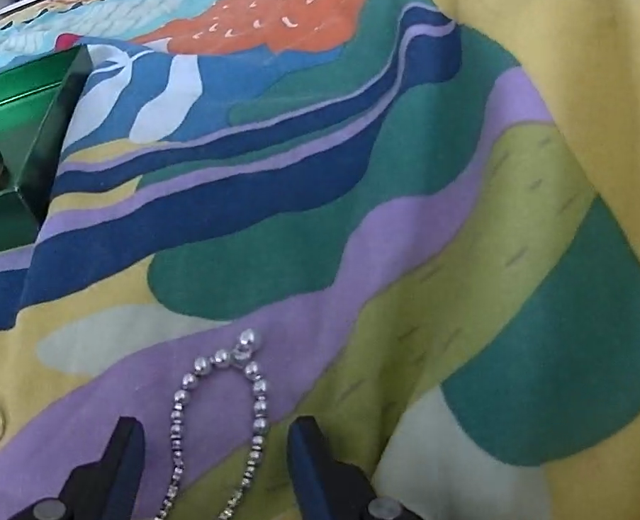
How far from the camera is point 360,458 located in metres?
0.100

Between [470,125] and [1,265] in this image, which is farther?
[1,265]

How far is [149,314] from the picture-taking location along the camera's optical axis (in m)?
0.140

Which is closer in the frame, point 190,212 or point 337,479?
point 337,479

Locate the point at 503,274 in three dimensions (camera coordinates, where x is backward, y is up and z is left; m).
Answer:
(-0.100, -0.002, -0.045)

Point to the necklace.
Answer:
[215,443]

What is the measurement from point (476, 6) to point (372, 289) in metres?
0.145

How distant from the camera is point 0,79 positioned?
286 mm

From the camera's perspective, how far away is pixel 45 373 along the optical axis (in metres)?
0.125

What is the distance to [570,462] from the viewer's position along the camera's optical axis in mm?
72

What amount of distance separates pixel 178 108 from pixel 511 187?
0.191 meters

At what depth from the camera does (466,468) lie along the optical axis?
0.083 m

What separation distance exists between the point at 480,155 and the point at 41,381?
0.163 m

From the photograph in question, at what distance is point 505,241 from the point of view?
0.339ft

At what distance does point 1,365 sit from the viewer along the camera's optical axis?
12.9 cm

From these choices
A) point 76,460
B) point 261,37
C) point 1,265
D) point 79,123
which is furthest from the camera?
point 261,37

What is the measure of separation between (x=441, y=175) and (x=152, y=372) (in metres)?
0.114

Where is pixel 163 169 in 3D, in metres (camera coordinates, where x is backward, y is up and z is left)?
(-0.192, 0.044, 0.072)
